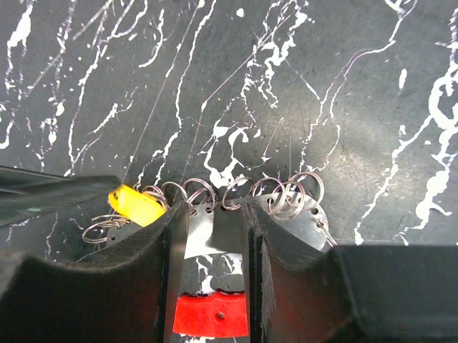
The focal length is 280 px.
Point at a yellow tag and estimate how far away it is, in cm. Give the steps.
Location: (139, 207)
Opposite edges: (127, 218), (142, 193)
Size in the image = √((142 - 127)² + (218 - 193)²) = 29 px
Actual size ≈ 2.0 cm
Distance = focal length · actual size / size in the image = 280 · 2.0 / 29 = 19.3 cm
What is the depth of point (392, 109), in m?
0.157
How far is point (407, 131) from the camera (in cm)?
15.5
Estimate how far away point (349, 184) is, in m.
0.164
